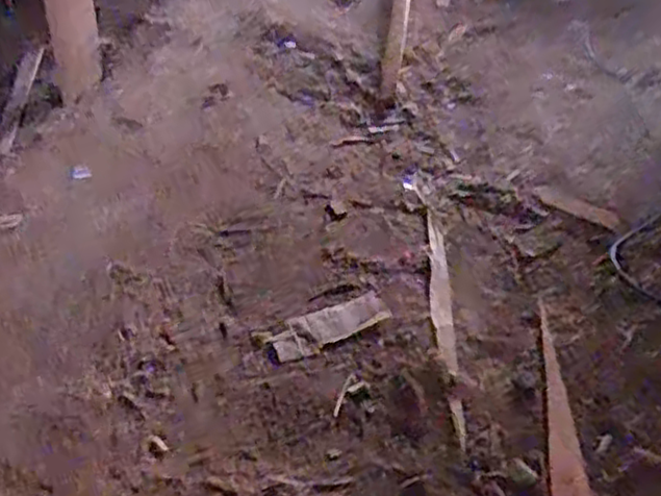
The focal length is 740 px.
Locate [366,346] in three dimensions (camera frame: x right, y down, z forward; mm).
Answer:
(41, 111, 844)

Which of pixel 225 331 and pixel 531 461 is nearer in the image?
pixel 531 461

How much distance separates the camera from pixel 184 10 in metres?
1.22

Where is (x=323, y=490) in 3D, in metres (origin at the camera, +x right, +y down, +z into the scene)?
(-0.007, 0.240, 0.737)

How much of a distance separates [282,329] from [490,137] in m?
0.47

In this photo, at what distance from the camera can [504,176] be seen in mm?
1055

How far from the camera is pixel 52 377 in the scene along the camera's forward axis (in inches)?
30.20

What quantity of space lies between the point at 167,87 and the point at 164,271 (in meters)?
0.36

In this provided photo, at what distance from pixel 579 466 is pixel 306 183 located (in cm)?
49.1

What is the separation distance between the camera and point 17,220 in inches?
35.80

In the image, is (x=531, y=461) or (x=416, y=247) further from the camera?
(x=416, y=247)

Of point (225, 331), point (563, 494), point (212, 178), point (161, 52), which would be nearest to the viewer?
point (563, 494)

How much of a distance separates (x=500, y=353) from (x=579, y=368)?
90mm

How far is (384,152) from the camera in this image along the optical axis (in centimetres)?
109.1

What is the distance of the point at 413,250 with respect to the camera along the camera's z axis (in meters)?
0.96

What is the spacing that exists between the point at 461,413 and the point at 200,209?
1.480 ft

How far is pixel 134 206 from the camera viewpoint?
1013 mm

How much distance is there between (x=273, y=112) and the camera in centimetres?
116.6

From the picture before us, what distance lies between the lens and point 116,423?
2.446ft

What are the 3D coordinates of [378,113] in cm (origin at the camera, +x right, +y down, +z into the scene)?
(7.2, -20.5, 113.2)

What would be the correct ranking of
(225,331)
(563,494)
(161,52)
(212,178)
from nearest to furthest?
(563,494), (225,331), (212,178), (161,52)

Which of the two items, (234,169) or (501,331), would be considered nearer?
(501,331)

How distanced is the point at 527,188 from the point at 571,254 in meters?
0.13
